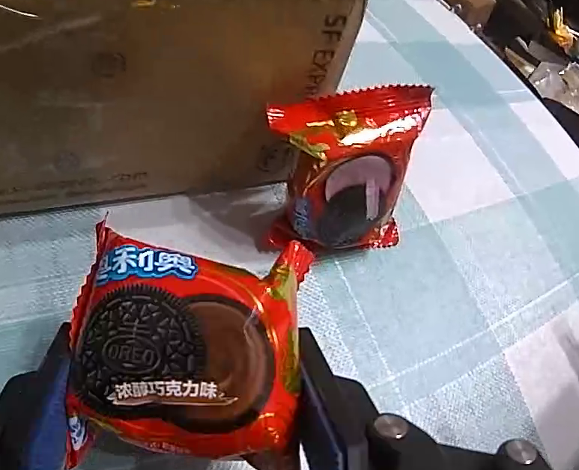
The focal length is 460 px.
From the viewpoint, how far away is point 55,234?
174 mm

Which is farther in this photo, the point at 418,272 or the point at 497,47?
the point at 497,47

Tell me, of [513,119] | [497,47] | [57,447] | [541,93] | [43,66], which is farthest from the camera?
[497,47]

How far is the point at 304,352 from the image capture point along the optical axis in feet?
0.346

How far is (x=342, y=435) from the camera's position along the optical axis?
7.9cm

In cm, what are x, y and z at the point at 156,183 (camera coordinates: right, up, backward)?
(-5.5, 2.2, -18.7)

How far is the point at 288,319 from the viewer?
0.338ft

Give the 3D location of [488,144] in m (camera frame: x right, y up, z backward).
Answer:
(0.135, 0.058, -0.285)

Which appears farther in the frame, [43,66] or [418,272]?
[418,272]

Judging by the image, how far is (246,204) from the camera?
0.681 ft

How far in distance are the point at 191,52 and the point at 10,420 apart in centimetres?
12.1

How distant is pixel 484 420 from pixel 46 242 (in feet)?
0.651

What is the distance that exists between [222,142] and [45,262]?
8.6 cm

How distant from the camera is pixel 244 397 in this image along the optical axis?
3.53 inches

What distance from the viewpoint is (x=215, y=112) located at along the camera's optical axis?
16.6 cm

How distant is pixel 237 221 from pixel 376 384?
0.090 metres

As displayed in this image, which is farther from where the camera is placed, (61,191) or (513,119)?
(513,119)

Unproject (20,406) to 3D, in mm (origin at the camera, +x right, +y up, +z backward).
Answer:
(-49, -33, -72)

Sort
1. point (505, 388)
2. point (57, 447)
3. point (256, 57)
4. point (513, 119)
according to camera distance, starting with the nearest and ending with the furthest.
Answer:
point (57, 447) → point (256, 57) → point (505, 388) → point (513, 119)

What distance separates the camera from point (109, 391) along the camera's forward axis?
87mm

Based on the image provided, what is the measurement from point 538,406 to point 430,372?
0.064 meters

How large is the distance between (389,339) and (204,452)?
4.40 inches

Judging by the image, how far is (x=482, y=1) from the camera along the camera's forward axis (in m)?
1.503
